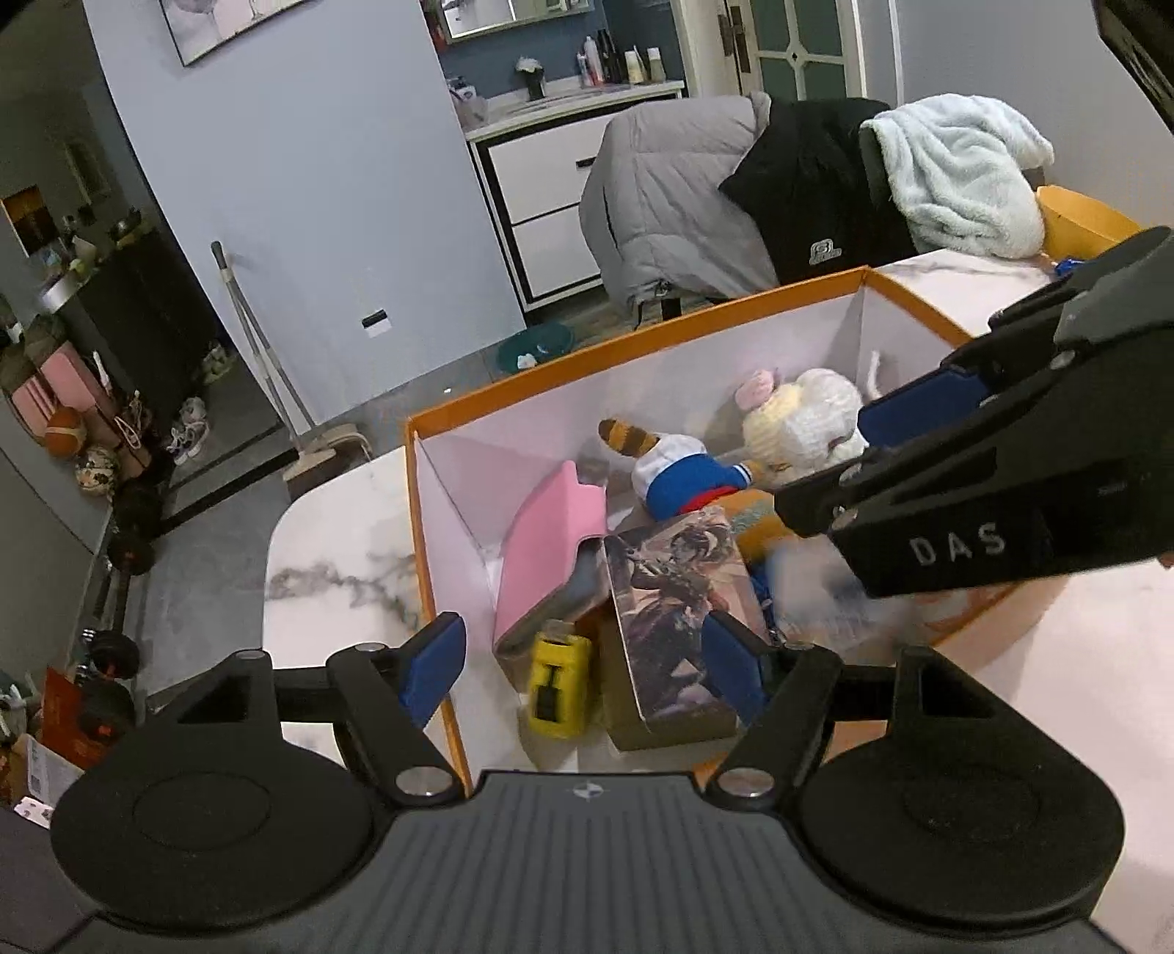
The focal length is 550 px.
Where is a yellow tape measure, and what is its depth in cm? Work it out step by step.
Location: (560, 685)
Edges: (529, 678), (593, 683)
Size in the image = sqrt((593 - 529)**2 + (683 - 678)**2) = 64 px
True size ~ 2.9 cm
Distance from the camera = focal length * true size / size in the image = 550 * 2.9 / 64 = 24.9 cm
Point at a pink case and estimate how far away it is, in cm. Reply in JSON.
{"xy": [547, 558], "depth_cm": 27.4}
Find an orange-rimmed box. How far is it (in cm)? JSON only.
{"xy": [639, 345], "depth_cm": 29.1}
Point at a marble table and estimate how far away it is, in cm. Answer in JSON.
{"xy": [331, 551], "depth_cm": 39.2}
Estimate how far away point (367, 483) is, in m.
0.436
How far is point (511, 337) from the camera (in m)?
1.847
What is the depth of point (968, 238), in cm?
50.0
